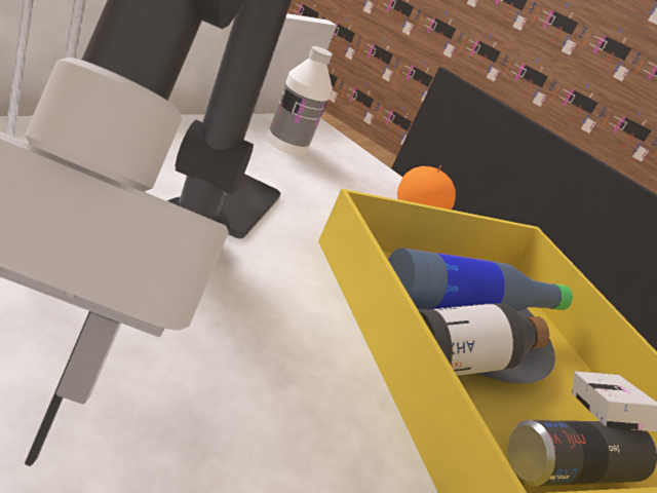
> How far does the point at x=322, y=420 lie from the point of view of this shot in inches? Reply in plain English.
The point at x=322, y=420 sits about 20.5 inches away.
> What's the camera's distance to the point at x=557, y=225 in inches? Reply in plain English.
Around 49.3 inches.
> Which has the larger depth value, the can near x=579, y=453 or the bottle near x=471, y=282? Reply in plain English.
The bottle is the farther one.
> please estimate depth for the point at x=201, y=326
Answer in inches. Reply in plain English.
It's roughly 22.1 inches from the lens.
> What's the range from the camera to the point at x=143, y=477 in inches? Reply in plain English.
It's 16.5 inches away.
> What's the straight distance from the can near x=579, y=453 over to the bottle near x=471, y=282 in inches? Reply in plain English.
My estimate is 7.7 inches.
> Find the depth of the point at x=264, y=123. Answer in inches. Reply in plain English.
Approximately 39.6 inches.
